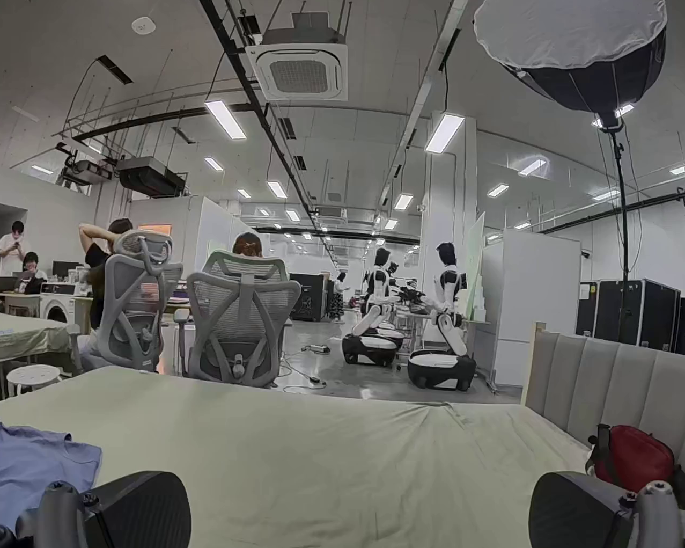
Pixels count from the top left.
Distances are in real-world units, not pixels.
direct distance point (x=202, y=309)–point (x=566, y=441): 152.1 cm
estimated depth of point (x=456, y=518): 42.7 cm
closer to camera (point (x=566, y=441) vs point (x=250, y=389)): Point (x=566, y=441)
